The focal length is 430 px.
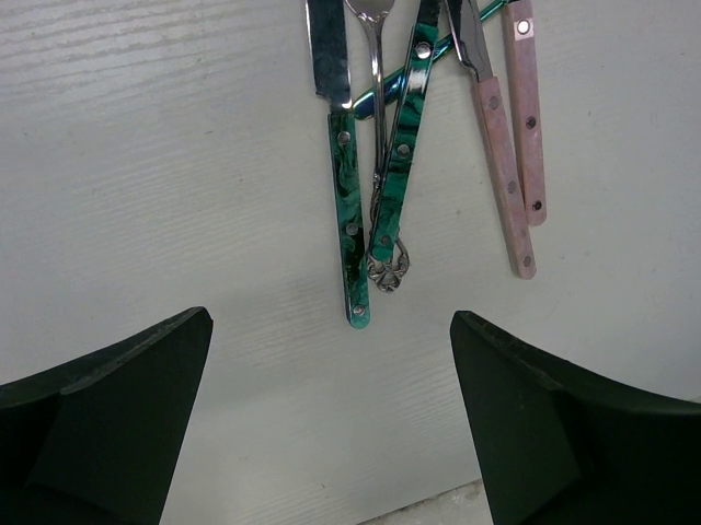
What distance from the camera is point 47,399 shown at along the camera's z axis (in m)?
0.071

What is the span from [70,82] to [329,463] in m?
0.248

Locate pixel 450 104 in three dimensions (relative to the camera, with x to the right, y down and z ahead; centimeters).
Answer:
(5.4, -8.5, 22.1)

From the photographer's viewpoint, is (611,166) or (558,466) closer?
(558,466)

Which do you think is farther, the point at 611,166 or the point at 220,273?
the point at 611,166

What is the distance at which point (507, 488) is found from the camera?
0.099 m

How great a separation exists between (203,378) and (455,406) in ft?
0.518

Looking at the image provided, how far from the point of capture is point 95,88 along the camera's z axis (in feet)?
0.617

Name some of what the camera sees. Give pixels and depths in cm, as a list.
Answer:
- green-handled knife [351, 219]: 22.1 cm

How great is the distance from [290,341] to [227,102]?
129 millimetres

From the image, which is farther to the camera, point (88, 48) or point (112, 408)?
point (88, 48)

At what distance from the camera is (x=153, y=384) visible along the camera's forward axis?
0.352 feet

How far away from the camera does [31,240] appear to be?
0.658 feet

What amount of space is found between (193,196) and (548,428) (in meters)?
0.184

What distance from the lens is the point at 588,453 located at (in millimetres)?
66

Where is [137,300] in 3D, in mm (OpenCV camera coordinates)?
(-107, 16, 218)

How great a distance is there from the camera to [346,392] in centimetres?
25.8

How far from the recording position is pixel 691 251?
278 millimetres
